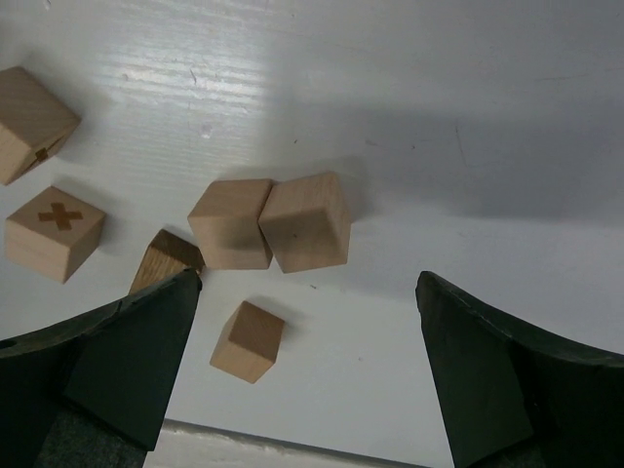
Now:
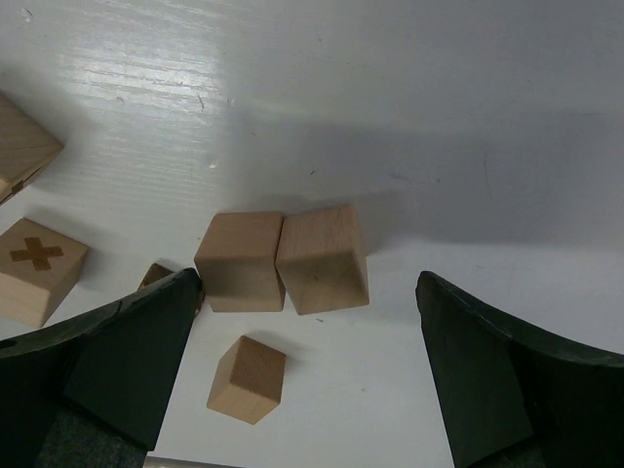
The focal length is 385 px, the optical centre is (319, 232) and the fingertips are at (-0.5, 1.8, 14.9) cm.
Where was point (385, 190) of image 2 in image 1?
[363, 157]
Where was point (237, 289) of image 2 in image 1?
[226, 246]
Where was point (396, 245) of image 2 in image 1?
[378, 211]
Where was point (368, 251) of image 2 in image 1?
[352, 217]
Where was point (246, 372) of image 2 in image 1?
[244, 333]
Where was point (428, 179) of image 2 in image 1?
[403, 147]
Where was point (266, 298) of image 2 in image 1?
[252, 255]
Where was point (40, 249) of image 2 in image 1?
[63, 212]
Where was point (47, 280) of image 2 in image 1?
[67, 238]
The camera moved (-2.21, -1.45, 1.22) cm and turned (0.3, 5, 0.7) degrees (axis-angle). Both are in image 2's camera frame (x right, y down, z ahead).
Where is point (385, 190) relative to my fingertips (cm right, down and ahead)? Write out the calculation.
Same point in image 1: (363, 157)
Lens distortion: small
Corrected for the turn = (363, 157) rotated by (-0.3, -5, -0.7) degrees = (328, 159)
Disparity in x = 328 - 385 = -57 px
Pixels from centre = 328 - 319 = 9 px
Depth = (focal length * move right - pixels from centre * move ahead) / disparity = (385 * (-2.21) - 9 * 1.22) / (-57) = (-850.85 - 10.98) / (-57) = -861.83 / (-57) = 15.1 cm
Right of the camera = (x - centre x) * depth / focal length = (385 - 319) * 15.1 / 385 = 2.6 cm
Down from the camera = (y - centre y) * depth / focal length = (190 - 232) * 15.1 / 385 = -1.6 cm
From the fingertips = (right, down, depth) - fingertips = (2.6, -1.6, 15.1) - (-0.5, 1.8, 14.9) = (3.1, -3.4, 0.2) cm
If I closed now, would that point be between the fingertips? no
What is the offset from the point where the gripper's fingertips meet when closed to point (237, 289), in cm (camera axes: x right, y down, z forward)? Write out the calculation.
Same point in image 1: (226, 246)
Lens distortion: small
Corrected for the turn = (226, 246) rotated by (-0.3, -5, -0.7) degrees = (190, 250)
Disparity in x = 190 - 237 = -47 px
Pixels from centre = 190 - 319 = -129 px
Depth = (focal length * move right - pixels from centre * move ahead) / disparity = (385 * (-2.21) - (-129) * 1.22) / (-47) = (-850.85 - (-157.38)) / (-47) = -693.47 / (-47) = 14.8 cm
Right of the camera = (x - centre x) * depth / focal length = (237 - 319) * 14.8 / 385 = -3.2 cm
Down from the camera = (y - centre y) * depth / focal length = (289 - 232) * 14.8 / 385 = 2.2 cm
From the fingertips = (right, down, depth) - fingertips = (-3.2, 2.2, 14.8) - (-0.5, 1.8, 14.9) = (-2.7, 0.4, -0.1) cm
If I closed now, would that point be between the fingertips? maybe
